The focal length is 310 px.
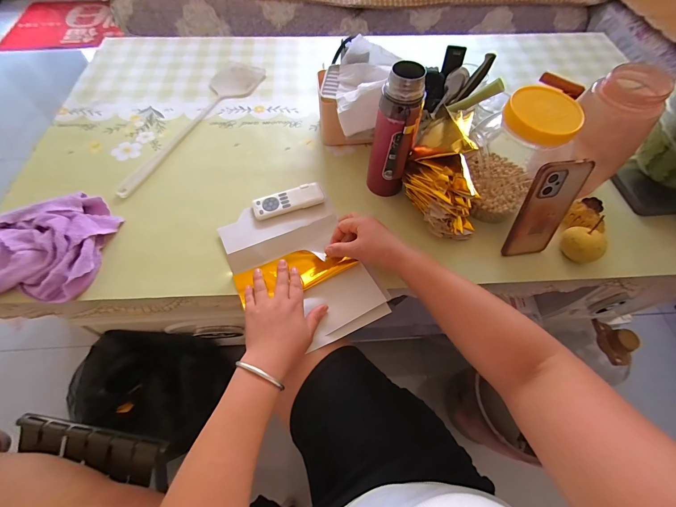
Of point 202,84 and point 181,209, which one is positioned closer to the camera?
point 181,209

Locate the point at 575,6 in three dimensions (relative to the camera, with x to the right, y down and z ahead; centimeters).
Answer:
(92.1, -95.8, 119.5)

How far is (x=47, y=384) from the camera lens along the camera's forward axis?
3.760 feet

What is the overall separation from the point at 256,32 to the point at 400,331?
121.9 centimetres

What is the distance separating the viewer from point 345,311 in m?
0.46

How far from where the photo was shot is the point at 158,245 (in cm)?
52.0

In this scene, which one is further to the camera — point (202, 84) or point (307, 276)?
point (202, 84)

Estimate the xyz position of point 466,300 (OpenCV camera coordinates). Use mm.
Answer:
(157, 57, 376)

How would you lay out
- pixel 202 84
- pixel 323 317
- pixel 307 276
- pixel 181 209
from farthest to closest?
pixel 202 84 > pixel 181 209 > pixel 307 276 > pixel 323 317

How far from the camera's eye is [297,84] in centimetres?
74.4

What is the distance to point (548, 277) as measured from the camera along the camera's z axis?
510 mm

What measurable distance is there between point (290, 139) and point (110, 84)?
1.555ft

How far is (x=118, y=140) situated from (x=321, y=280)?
534 millimetres

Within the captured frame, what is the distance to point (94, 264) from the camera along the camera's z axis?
48.1cm

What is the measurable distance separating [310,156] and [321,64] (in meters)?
0.33

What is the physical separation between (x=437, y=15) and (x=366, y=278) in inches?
48.24

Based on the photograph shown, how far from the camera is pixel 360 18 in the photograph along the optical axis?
1.17 m

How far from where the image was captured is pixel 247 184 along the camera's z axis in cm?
59.3

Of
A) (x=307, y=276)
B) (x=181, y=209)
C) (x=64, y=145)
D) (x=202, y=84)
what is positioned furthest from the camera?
(x=202, y=84)

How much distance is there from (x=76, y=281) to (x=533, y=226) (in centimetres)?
68.9

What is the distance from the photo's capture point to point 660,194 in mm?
586

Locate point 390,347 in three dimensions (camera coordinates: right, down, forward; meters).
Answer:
(0.161, 0.290, 0.946)

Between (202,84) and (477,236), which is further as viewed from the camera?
(202,84)
